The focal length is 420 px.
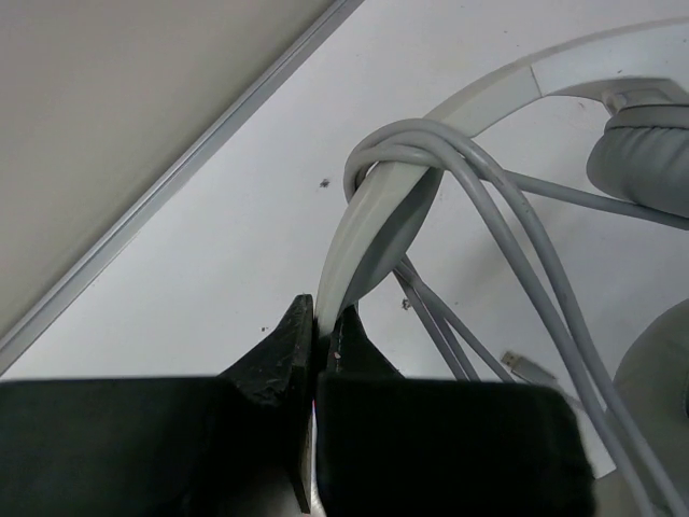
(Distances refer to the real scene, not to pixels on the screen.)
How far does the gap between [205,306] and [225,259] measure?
0.059 metres

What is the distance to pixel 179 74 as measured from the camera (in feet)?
1.589

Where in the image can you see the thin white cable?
(415, 147)

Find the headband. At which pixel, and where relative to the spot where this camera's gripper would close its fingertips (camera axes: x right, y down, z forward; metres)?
(354,232), offset (0.009, -0.024, -0.040)

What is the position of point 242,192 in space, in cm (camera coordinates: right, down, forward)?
(-12.2, -8.4, 50.7)

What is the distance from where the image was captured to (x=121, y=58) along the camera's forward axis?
16.82 inches

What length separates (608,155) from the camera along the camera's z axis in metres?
0.121

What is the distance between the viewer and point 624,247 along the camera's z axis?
0.386m

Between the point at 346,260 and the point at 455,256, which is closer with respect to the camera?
the point at 346,260

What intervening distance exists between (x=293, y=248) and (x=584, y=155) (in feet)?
1.026

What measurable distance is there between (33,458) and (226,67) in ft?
1.868

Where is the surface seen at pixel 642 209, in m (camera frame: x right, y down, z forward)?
(0.087, -0.015, 0.122)

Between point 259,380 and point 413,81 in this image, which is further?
point 413,81

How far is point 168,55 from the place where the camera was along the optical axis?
1.505 feet

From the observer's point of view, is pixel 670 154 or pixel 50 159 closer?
pixel 670 154

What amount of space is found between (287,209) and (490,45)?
0.964 feet

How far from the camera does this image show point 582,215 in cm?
40.2

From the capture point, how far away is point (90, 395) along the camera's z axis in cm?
3.4

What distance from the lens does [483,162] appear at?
0.097m
